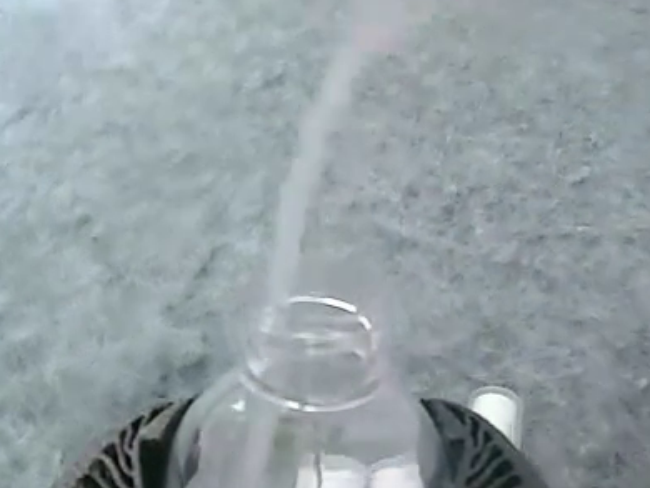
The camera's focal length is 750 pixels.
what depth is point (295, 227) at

27.4 centimeters

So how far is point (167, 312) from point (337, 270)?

5.9 centimeters

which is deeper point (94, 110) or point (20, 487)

Point (94, 110)

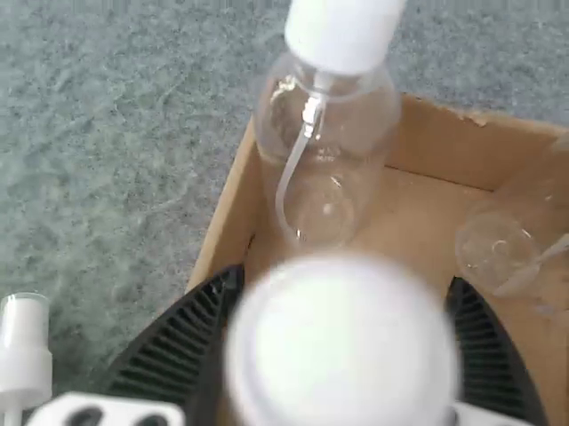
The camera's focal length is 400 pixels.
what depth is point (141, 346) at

9.0 centimeters

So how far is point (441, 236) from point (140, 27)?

23.4 centimeters

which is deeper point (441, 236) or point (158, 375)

Point (441, 236)

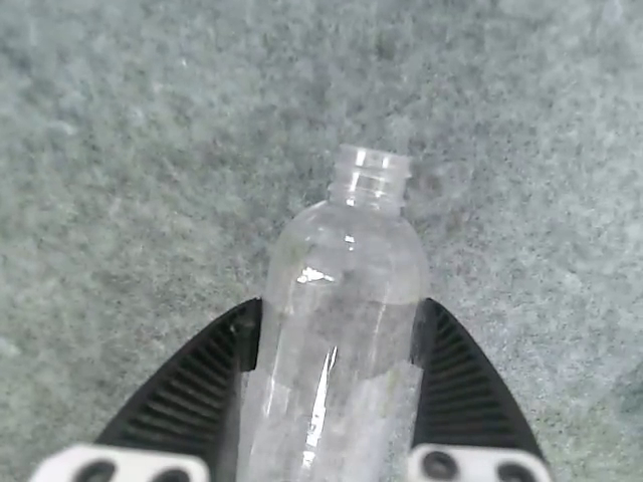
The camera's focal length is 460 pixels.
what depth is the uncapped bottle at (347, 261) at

13.4 centimeters

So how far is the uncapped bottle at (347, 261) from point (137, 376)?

7.6 centimeters

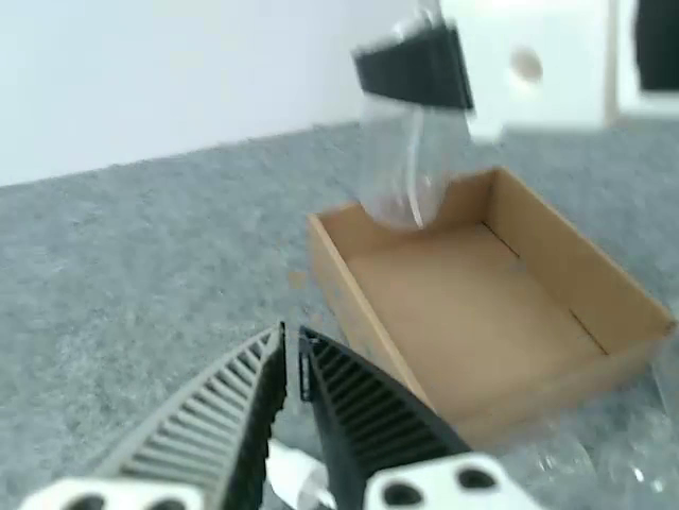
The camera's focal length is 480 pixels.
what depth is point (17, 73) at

43.1 centimeters

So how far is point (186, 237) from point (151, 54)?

18.4 centimeters

